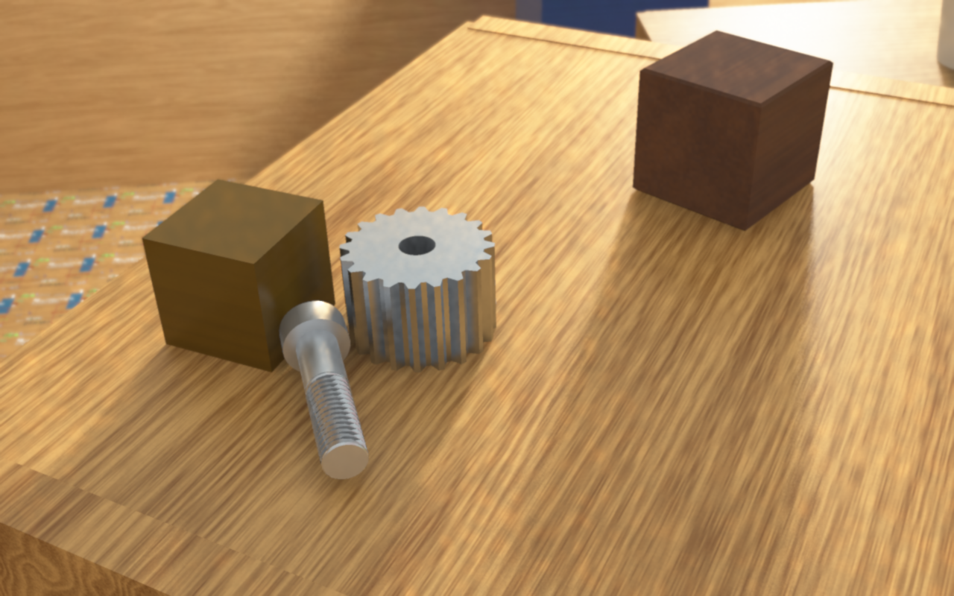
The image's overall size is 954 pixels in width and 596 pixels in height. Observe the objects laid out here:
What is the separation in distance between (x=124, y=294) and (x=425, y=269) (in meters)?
0.089

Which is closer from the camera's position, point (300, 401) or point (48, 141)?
point (300, 401)

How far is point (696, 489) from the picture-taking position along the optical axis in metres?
0.225

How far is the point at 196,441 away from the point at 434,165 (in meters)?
0.135

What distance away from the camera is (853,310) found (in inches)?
10.84

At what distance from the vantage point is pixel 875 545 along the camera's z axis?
0.212 meters

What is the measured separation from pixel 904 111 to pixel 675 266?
0.417ft

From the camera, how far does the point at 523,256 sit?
300 mm

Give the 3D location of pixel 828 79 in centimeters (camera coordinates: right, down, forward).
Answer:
(9.8, -6.1, 31.0)

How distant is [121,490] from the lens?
0.229 metres

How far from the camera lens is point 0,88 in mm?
2856

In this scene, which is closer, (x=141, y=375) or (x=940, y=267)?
(x=141, y=375)

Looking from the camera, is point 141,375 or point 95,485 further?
point 141,375

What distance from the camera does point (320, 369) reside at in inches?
9.48

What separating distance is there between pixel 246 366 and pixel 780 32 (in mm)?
733

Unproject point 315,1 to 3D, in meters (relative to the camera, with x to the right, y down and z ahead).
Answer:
(-0.408, -0.751, 2.810)

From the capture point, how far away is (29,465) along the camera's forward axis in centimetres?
23.6
